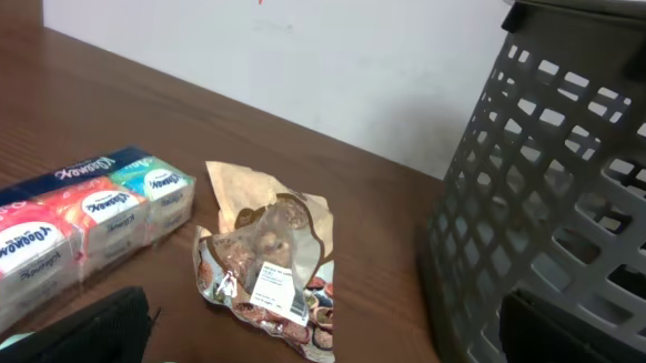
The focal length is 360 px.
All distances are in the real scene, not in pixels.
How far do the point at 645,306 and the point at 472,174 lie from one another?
0.163 meters

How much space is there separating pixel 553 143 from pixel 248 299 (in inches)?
9.14

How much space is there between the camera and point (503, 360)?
23.9 cm

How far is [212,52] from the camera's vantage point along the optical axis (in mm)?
590

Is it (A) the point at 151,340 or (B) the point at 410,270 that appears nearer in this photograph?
(A) the point at 151,340

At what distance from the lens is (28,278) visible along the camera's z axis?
206mm

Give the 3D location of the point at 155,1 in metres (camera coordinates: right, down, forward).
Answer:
(-0.264, -0.284, 0.564)

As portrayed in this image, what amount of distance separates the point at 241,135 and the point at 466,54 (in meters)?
0.353

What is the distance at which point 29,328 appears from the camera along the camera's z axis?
0.738 ft

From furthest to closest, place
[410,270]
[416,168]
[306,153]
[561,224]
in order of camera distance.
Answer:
[416,168], [306,153], [410,270], [561,224]

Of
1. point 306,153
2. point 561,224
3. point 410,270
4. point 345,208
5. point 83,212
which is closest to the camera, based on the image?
point 561,224

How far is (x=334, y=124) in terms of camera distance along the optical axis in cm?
61.7

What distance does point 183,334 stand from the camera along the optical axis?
25.4 cm

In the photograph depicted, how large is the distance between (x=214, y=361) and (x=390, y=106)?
45.9 cm

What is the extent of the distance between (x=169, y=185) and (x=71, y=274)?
0.093 m

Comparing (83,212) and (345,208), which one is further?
(345,208)

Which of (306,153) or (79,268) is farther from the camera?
(306,153)

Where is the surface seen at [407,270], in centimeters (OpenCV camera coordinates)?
(9.4, 9.8, 39.8)

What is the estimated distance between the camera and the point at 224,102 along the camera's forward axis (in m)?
0.602

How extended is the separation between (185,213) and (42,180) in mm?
112

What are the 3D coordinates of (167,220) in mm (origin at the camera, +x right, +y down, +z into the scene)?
(-134, 33, 309)

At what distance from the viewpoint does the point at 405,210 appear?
505mm

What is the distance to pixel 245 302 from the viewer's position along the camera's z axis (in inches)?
10.51
